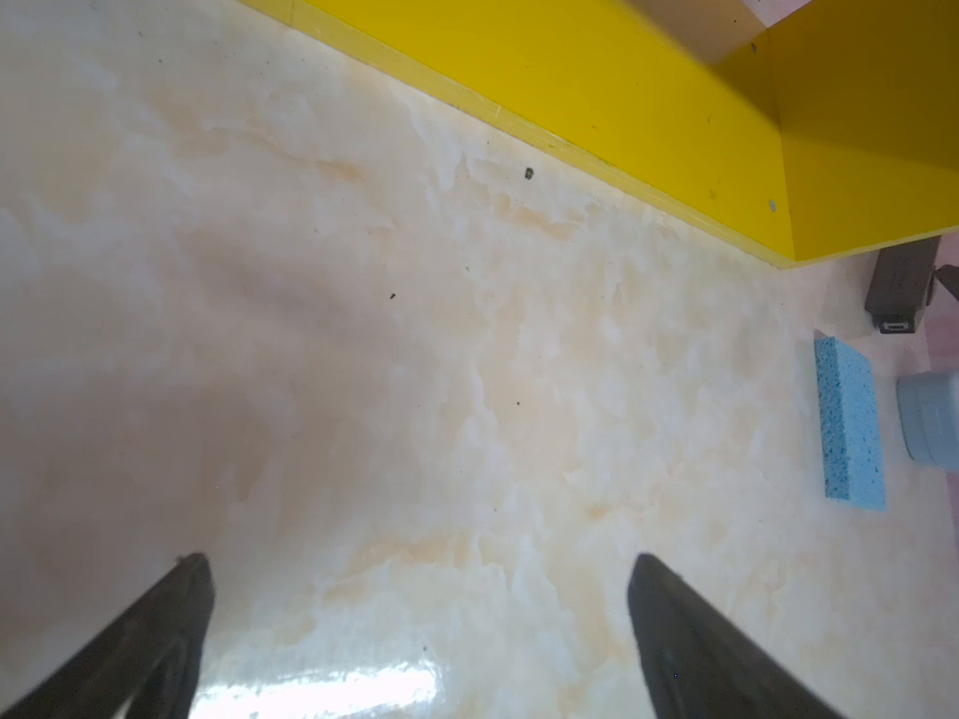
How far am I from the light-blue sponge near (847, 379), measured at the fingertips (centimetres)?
43.2
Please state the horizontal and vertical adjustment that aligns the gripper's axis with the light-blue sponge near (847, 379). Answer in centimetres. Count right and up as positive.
[35.2, -10.0]
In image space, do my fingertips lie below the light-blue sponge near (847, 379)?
yes
